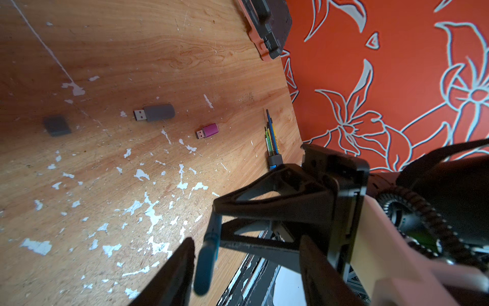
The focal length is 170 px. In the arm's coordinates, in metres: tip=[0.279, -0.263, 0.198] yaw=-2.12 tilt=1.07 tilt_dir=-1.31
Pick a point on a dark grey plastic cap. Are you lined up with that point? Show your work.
Dark grey plastic cap: at (56, 126)
Going straight down, the gripper lands at: (131, 216)
Gap right in the image: about -0.074 m
Gap up in the image: about 0.083 m
Image right, in the arm's axes = (cos(yaw), sin(yaw)) = (cos(-2.12), sin(-2.12)) = (-0.522, -0.853)
Image up, in the arm's axes = (-sin(yaw), cos(yaw)) = (0.853, -0.522)
Move = gap right * image right + gap up * image up = -0.074 * (-0.522, -0.853) + 0.083 * (0.853, -0.522) = (0.109, 0.020) m
New position = tip + move = (0.279, -0.263) + (0.109, 0.020) = (0.388, -0.243) m
Length of the move = sqrt(0.109^2 + 0.020^2) = 0.111 m
Lined up (within 0.02 m)? 0.111 >= 0.02, so no
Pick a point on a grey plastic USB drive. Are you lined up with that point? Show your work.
Grey plastic USB drive: at (157, 113)
Going straight down, the gripper lands at: (131, 216)
Gap right in the image: about 0.012 m
Gap up in the image: about 0.122 m
Image right, in the arm's axes = (cos(yaw), sin(yaw)) = (cos(-2.12), sin(-2.12)) = (-0.522, -0.853)
Image up, in the arm's axes = (-sin(yaw), cos(yaw)) = (0.853, -0.522)
Move = gap right * image right + gap up * image up = 0.012 * (-0.522, -0.853) + 0.122 * (0.853, -0.522) = (0.098, -0.074) m
New position = tip + move = (0.279, -0.263) + (0.098, -0.074) = (0.377, -0.337) m
Length of the move = sqrt(0.098^2 + (-0.074)^2) = 0.123 m
Lined up (within 0.02 m)? 0.123 >= 0.02, so no
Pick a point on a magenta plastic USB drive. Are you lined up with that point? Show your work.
Magenta plastic USB drive: at (209, 130)
Going straight down, the gripper lands at: (131, 216)
Gap right in the image: about 0.098 m
Gap up in the image: about 0.120 m
Image right, in the arm's axes = (cos(yaw), sin(yaw)) = (cos(-2.12), sin(-2.12)) = (-0.522, -0.853)
Image up, in the arm's axes = (-sin(yaw), cos(yaw)) = (0.853, -0.522)
Move = gap right * image right + gap up * image up = 0.098 * (-0.522, -0.853) + 0.120 * (0.853, -0.522) = (0.051, -0.146) m
New position = tip + move = (0.279, -0.263) + (0.051, -0.146) = (0.330, -0.409) m
Length of the move = sqrt(0.051^2 + (-0.146)^2) = 0.155 m
Lined up (within 0.02 m)? 0.155 >= 0.02, so no
